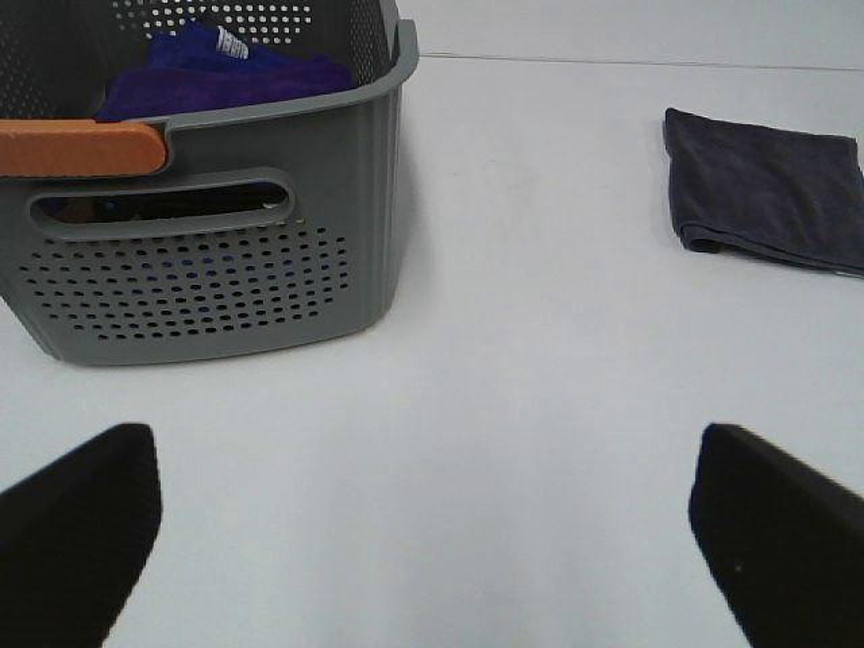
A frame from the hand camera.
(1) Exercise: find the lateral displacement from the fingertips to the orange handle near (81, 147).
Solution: 4.9 inches left
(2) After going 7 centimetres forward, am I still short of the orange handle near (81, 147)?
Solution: yes
